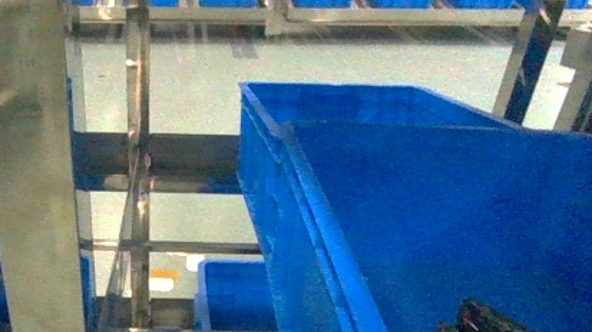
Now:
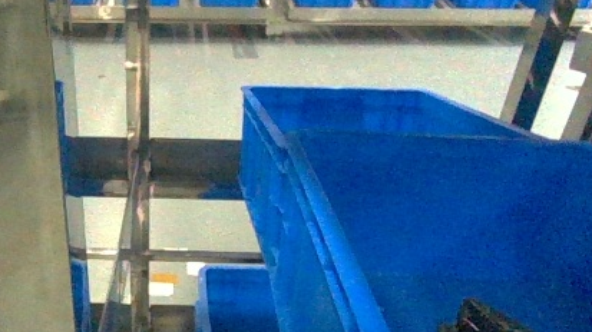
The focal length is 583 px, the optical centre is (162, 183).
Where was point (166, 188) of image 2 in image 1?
[166, 182]
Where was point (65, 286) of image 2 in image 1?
[73, 251]
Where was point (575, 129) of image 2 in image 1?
[565, 123]
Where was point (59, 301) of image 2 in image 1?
[67, 264]
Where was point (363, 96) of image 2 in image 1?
[358, 92]
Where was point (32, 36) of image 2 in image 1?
[45, 18]
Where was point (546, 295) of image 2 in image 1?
[533, 281]
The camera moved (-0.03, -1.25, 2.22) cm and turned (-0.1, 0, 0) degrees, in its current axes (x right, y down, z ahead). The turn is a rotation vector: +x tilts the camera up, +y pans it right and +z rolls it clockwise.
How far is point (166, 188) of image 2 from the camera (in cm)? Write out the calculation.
Same point in image 1: (166, 182)
Lens distortion: small
Corrected for the turn = (166, 182) rotated by (0.1, 0, 0) degrees = (166, 181)
Parallax in y = 181 - 188 = -7 px, too small to triangulate
Depth by eye ~ 103.6 cm
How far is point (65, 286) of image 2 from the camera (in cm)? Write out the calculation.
Same point in image 1: (73, 251)
Lens distortion: small
Corrected for the turn = (73, 251) rotated by (0.1, 0, 0) degrees = (73, 250)
Parallax in y = 250 - 286 = -36 px
Pixels from centre = 250 - 183 = 67 px
Depth = (focal length * move down - pixels from centre * move ahead) / parallax = (583 * (-1.25) - 67 * 2.22) / (-36) = (-728.75 - 148.74) / (-36) = -877.49 / (-36) = 24.4 cm
